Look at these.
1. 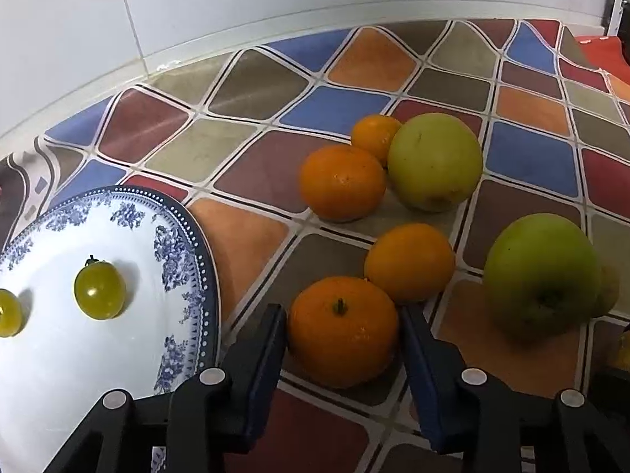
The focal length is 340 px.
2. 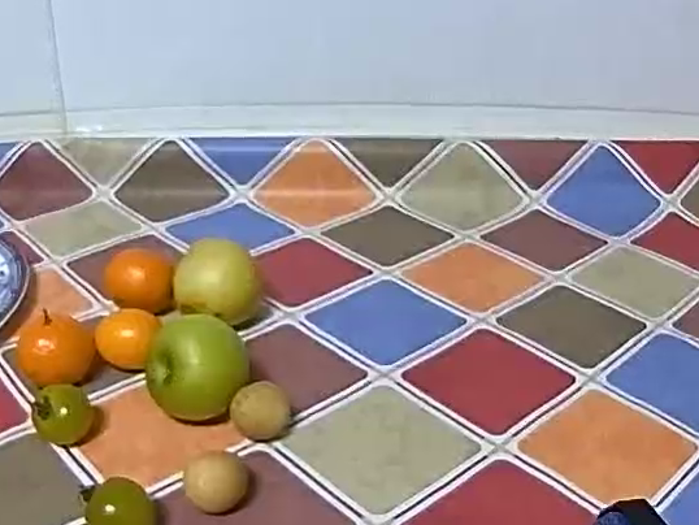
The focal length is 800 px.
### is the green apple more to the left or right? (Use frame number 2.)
left

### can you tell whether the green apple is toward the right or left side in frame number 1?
right

